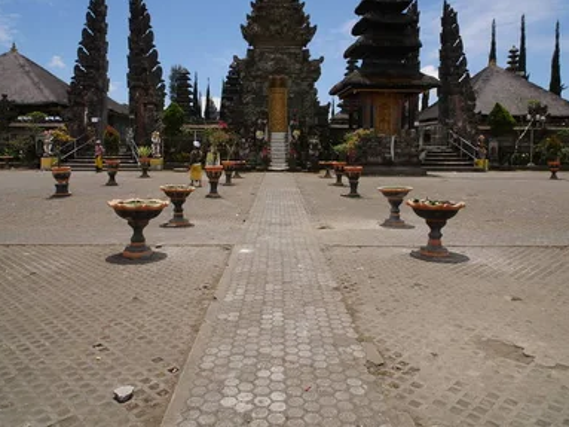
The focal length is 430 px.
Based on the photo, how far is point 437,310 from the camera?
14.8ft

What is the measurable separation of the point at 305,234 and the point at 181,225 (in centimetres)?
265

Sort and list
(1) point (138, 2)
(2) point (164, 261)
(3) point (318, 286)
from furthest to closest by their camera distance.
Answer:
(1) point (138, 2), (2) point (164, 261), (3) point (318, 286)

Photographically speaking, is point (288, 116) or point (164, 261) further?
point (288, 116)

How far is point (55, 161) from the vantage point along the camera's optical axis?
2676 centimetres

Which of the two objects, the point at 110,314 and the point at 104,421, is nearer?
the point at 104,421

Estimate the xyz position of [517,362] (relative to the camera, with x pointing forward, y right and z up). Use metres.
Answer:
(3.47, 1.80, -1.13)

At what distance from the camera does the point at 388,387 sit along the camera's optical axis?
3.10m

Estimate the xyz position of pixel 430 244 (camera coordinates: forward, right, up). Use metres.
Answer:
(6.67, 2.22, -0.45)

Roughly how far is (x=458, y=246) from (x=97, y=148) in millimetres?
24552

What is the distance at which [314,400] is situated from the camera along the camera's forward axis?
2.87 meters

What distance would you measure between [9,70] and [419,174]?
117 ft

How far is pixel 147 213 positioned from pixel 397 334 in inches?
156

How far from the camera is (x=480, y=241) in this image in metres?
7.67

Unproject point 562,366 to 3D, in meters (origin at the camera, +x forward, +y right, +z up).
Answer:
(3.40, 2.10, -1.14)

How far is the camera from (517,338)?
388 cm

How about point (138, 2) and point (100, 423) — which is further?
point (138, 2)

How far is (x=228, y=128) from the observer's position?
29.3 metres

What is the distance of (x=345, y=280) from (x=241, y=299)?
4.71ft

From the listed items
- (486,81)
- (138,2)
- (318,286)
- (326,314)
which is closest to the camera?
(326,314)

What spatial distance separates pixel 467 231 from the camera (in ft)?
28.2

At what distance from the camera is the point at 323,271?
568 cm

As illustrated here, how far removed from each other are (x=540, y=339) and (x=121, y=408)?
338cm
